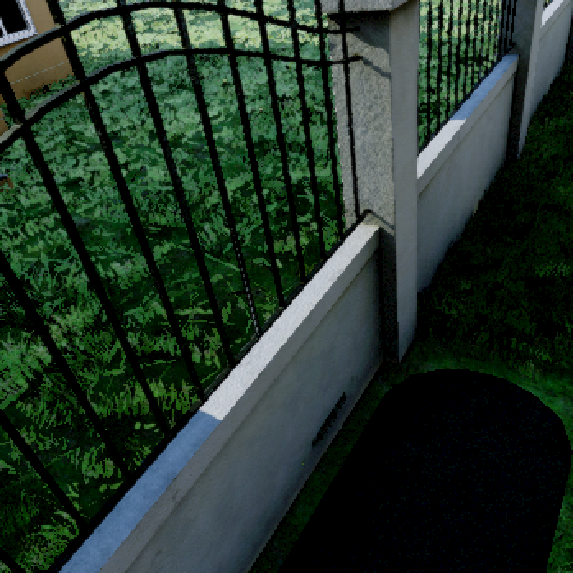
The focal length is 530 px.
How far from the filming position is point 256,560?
2.92 m

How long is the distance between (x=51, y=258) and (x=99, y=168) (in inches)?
82.6

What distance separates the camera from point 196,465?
7.22 ft

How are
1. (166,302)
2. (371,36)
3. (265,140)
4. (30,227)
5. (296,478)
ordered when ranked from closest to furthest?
(166,302)
(371,36)
(296,478)
(30,227)
(265,140)

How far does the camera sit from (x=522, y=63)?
5.78m

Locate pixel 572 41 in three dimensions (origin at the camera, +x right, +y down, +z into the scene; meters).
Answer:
(4.57, -3.90, 8.58)

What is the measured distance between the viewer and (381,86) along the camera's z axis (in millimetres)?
2852

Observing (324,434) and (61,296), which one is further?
(61,296)

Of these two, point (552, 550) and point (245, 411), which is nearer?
point (245, 411)

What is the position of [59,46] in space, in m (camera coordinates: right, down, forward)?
(-5.14, -5.40, 12.15)

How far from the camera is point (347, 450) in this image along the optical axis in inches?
136

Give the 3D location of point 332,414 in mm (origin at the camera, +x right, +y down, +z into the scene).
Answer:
(299, 843, 3405)

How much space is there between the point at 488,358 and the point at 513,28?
362 centimetres

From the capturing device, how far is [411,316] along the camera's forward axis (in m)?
4.05

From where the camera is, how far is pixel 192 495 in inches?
89.0

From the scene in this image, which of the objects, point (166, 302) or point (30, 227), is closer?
point (166, 302)

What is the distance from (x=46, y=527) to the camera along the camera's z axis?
9.72 feet

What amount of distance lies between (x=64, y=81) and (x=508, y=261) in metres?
11.0

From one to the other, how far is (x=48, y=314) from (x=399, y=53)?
12.2 feet

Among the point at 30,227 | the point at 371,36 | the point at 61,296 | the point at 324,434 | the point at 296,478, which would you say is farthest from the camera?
the point at 30,227

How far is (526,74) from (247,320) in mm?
4109

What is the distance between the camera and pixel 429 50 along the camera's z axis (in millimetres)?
3657

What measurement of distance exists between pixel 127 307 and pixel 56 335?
0.82 m
